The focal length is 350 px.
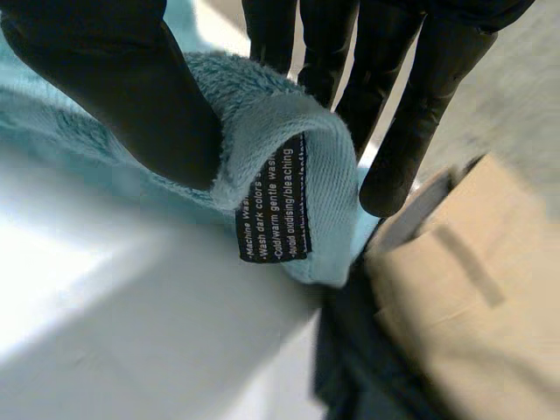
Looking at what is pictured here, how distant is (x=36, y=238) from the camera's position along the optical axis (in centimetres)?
15.6

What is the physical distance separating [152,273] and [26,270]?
0.176 feet

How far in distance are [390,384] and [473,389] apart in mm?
38

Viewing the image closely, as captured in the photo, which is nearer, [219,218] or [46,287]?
[46,287]

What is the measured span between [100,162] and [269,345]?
0.476ft

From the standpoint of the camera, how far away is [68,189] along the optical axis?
185mm

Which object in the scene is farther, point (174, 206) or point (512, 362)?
point (174, 206)

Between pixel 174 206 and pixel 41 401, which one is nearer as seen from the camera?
pixel 41 401

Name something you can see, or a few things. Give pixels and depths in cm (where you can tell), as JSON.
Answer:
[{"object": "black care label", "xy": [274, 206]}, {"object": "dark garment", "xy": [359, 367], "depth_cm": 18.3}]

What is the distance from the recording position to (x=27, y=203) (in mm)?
166

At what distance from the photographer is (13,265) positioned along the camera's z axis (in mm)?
143

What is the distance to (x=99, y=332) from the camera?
14.3cm

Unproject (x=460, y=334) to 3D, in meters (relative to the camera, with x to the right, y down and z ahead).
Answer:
(0.087, 0.060, 0.162)

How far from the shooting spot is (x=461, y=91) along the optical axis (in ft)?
1.704

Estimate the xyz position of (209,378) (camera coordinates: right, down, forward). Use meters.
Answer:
(-0.031, 0.078, 0.156)

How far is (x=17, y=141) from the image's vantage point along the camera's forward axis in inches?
7.34

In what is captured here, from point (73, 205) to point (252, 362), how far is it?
4.86 inches

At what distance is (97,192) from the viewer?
0.634 ft
